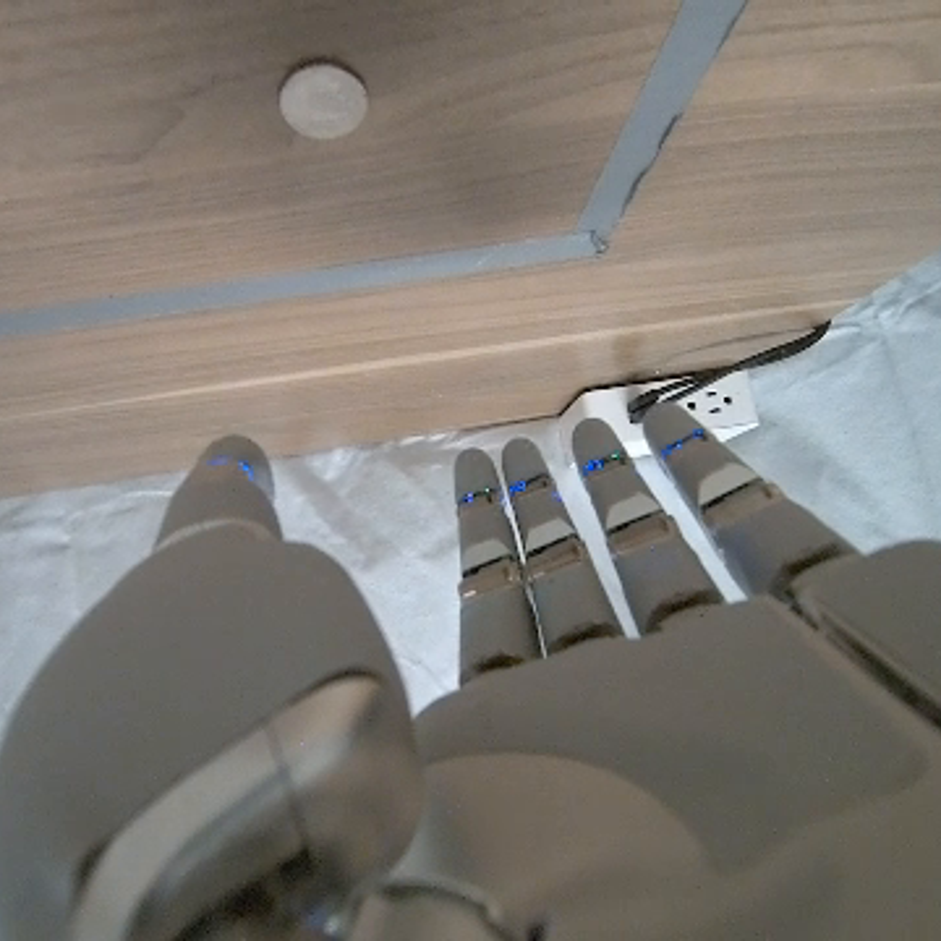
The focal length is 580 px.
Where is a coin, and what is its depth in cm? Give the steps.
Pixel: (322, 98)
Edges: (280, 101), (367, 101)
Size in the image = 367 - 280 = 87 px
Real size ≈ 2.3 cm
Depth = focal length × real size / size in the image = 580 × 2.3 / 87 = 15.3 cm
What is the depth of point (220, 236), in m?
0.21
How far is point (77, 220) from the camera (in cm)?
18.9
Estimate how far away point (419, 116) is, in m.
0.17
